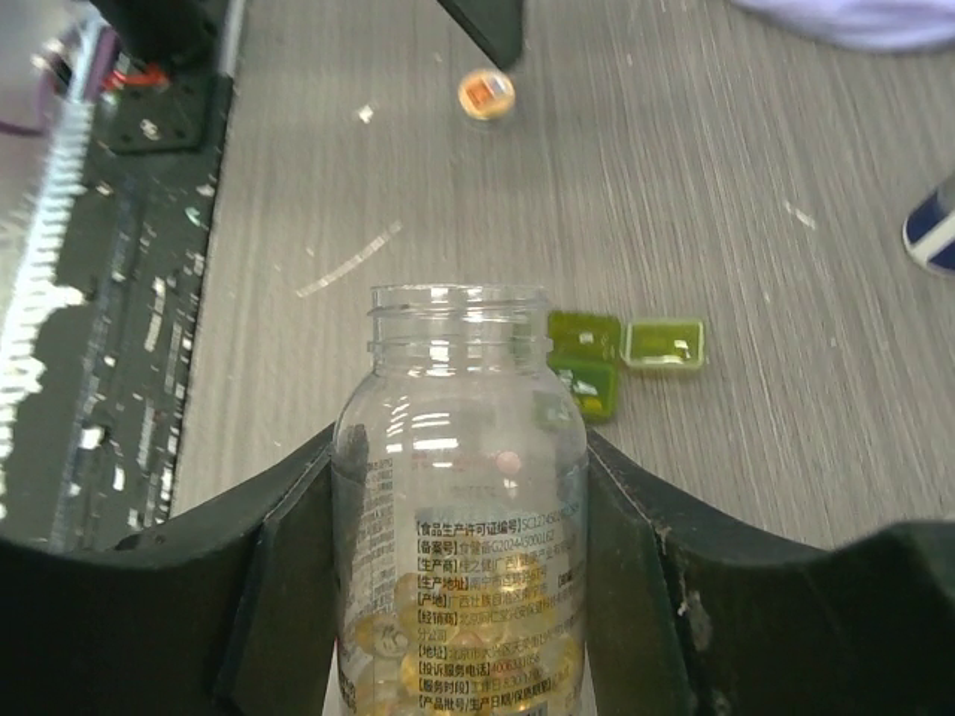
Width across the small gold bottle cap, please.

1.5in.

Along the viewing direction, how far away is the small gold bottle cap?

15.3in.

